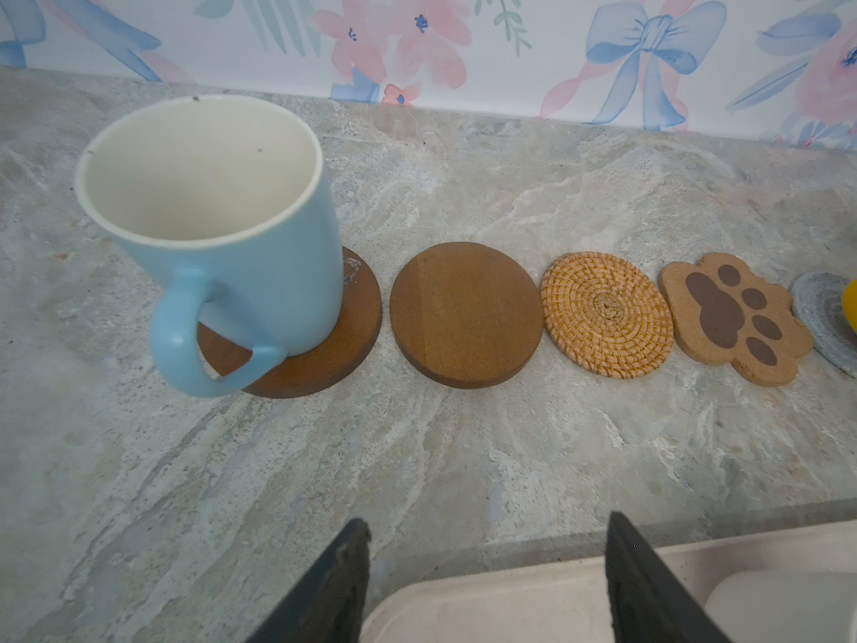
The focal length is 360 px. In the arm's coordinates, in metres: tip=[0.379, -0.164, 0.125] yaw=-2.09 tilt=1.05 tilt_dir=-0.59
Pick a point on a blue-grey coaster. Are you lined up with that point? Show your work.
Blue-grey coaster: pixel (821, 320)
Spot straight below the gripper: (448, 561)
Error right in the image ≈ 0.305 m
Error up in the image ≈ 0.163 m
Image right, in the arm's axes = (cos(yaw), sin(yaw)) = (cos(-2.09), sin(-2.09)) = (-0.496, -0.868)
Image up, in the arm's axes = (-sin(yaw), cos(yaw)) = (0.868, -0.496)
Move = error right · image right + error up · image up = 0.305 · (-0.496, -0.868) + 0.163 · (0.868, -0.496) = (-0.010, -0.346) m
Goal = tip + move = (0.379, -0.164) + (-0.010, -0.346) = (0.369, -0.510) m
Distance to move = √((-0.010)² + (-0.346)²) = 0.346 m
Lined up (within 0.02 m)? 0.346 ≥ 0.02, so no
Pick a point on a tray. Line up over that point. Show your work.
Tray: pixel (476, 604)
Spot straight below the gripper: (448, 561)
Error right in the image ≈ 0.014 m
Error up in the image ≈ -0.017 m
Image right, in the arm's axes = (cos(yaw), sin(yaw)) = (cos(-2.09), sin(-2.09)) = (-0.496, -0.868)
Image up, in the arm's axes = (-sin(yaw), cos(yaw)) = (0.868, -0.496)
Move = error right · image right + error up · image up = 0.014 · (-0.496, -0.868) + (-0.017) · (0.868, -0.496) = (-0.022, -0.004) m
Goal = tip + move = (0.379, -0.164) + (-0.022, -0.004) = (0.357, -0.168) m
Distance to move = √((-0.022)² + (-0.004)²) = 0.022 m
Lined up before the move (within 0.02 m)? 0.022 ≥ 0.02, so no
